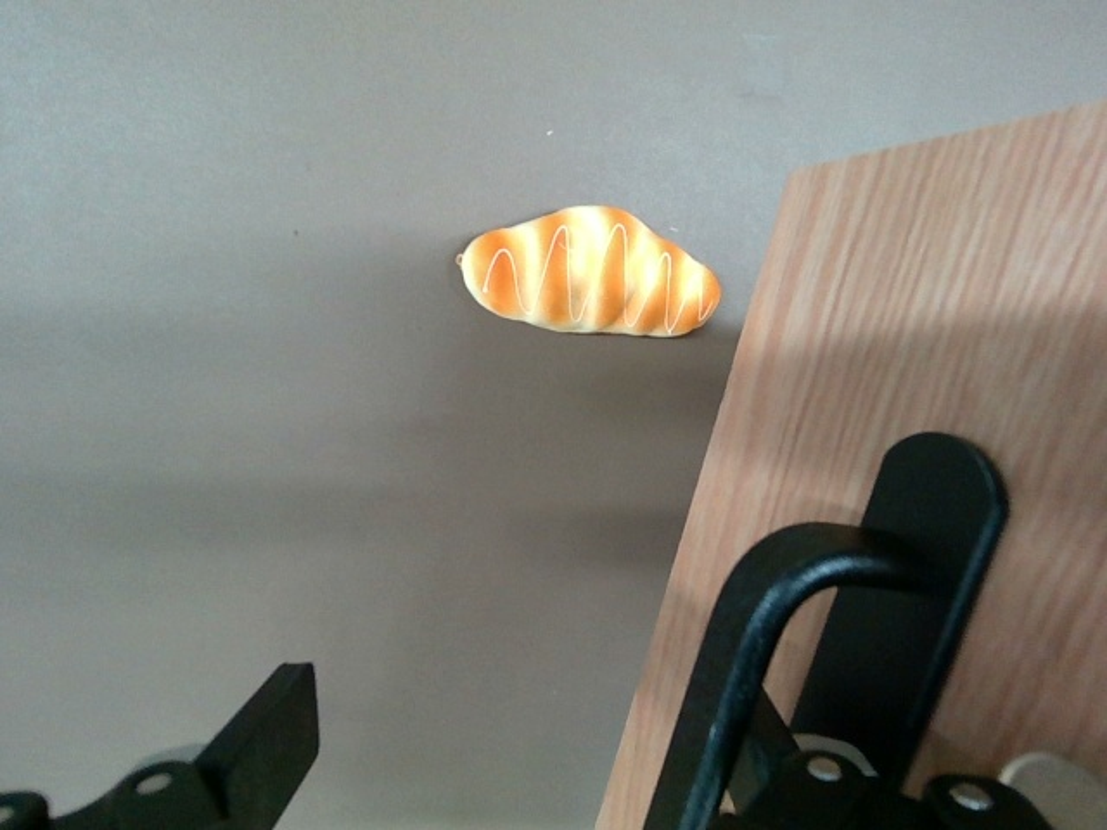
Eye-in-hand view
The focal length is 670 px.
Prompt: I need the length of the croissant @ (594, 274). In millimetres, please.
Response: ~132mm

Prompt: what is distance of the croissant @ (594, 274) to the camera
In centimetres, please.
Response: ~32.2cm

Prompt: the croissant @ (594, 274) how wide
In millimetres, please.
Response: ~62mm

